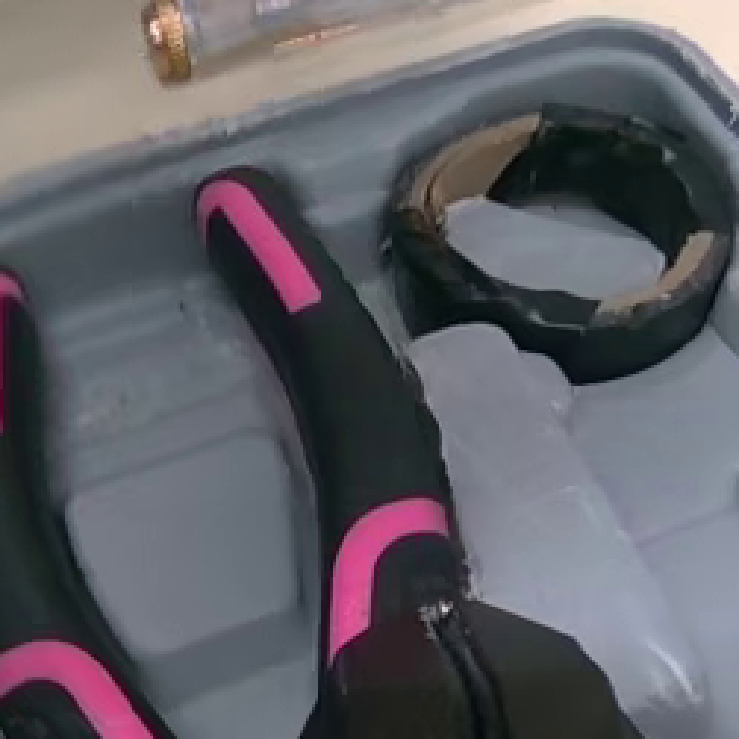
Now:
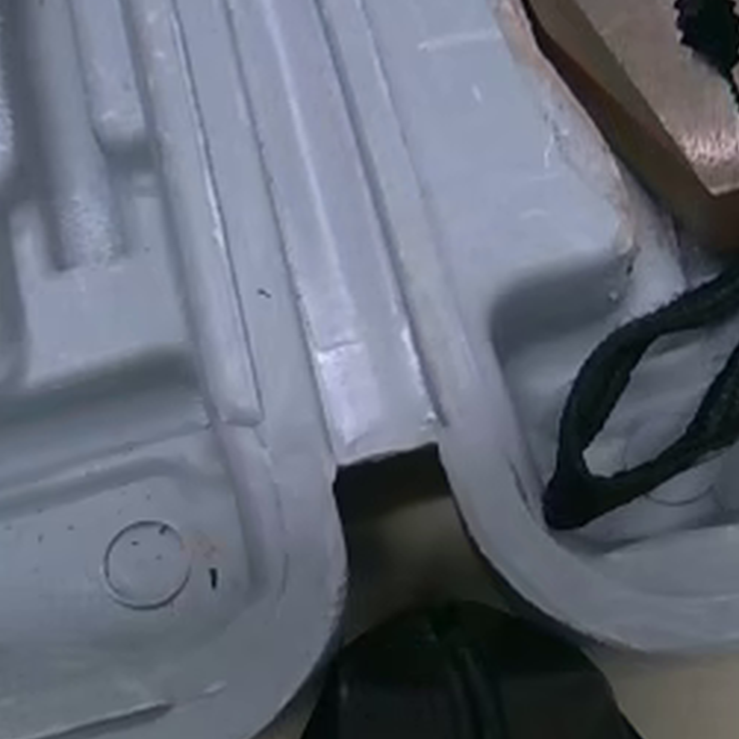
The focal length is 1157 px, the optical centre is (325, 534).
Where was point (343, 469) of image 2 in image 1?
moved
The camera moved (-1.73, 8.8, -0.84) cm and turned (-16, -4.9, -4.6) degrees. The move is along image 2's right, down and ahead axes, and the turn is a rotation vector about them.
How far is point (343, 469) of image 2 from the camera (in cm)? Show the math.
Same point in image 1: it moved, so can't triangulate
Estimated depth ~ 8.7 cm
